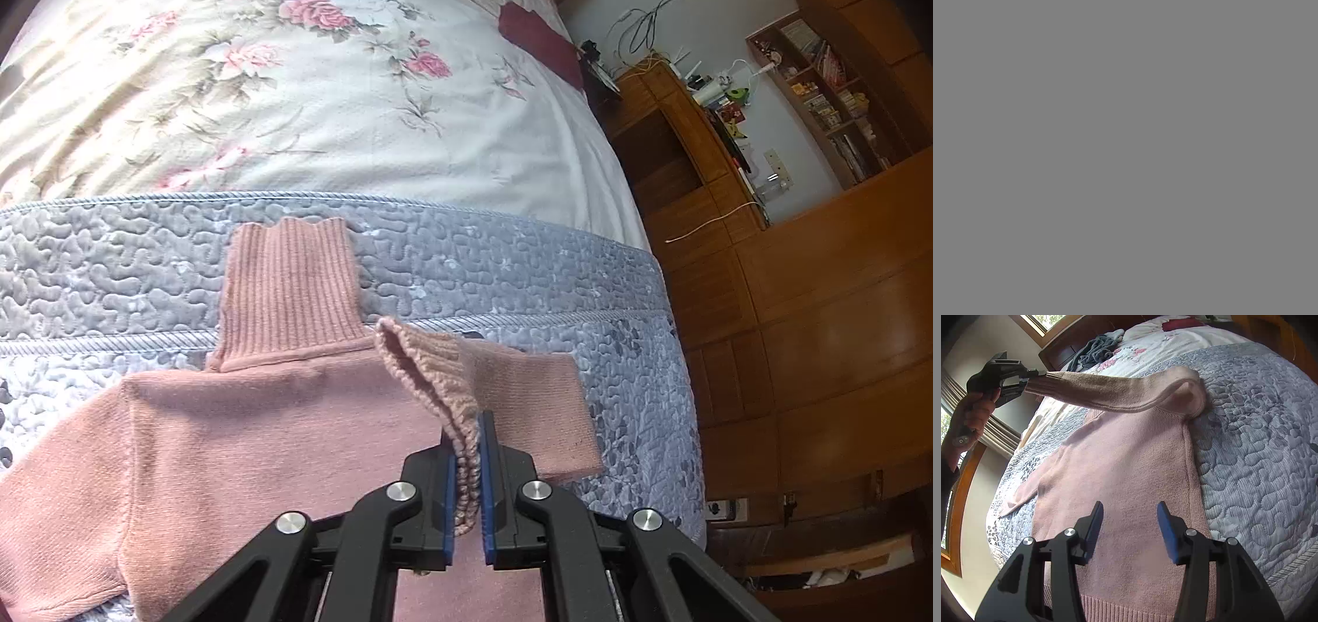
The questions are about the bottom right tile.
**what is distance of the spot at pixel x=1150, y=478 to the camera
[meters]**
approximately 0.213 m

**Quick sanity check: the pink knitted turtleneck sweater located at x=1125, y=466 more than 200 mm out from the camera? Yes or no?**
yes

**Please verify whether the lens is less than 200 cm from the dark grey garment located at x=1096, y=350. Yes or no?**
yes

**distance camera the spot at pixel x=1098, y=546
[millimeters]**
approximately 208 mm

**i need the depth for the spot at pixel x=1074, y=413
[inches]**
approximately 23.8 in

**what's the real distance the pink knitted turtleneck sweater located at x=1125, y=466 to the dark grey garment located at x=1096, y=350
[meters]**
approximately 1.167 m

